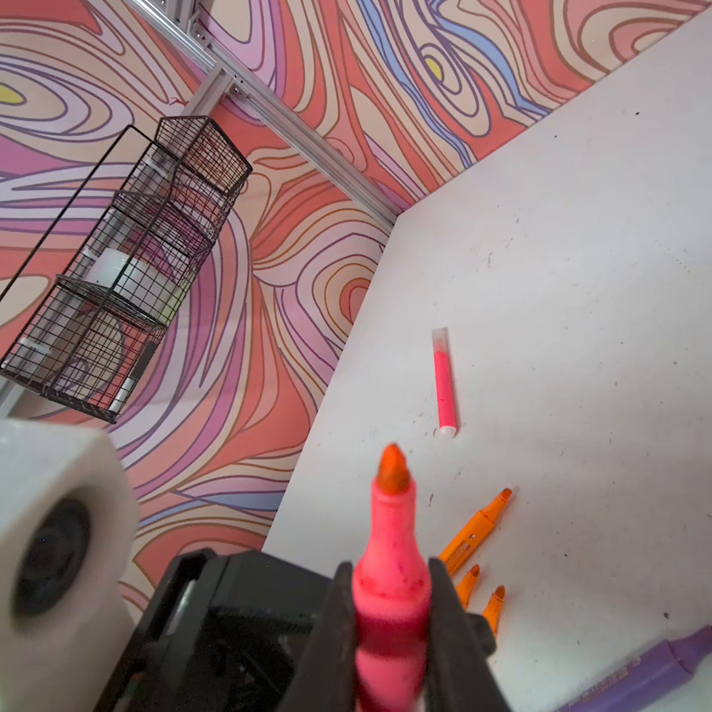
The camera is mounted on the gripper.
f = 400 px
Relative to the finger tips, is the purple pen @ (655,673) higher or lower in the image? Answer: In the image, the purple pen @ (655,673) appears lower than the finger tips.
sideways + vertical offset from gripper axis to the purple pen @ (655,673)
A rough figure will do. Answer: Aligning the claw with the purple pen @ (655,673) in the end effector's frame takes 5 in to the right and 5 in down.
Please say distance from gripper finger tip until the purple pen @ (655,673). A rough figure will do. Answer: The gap between the jaw tips and the purple pen @ (655,673) is about 7 in.
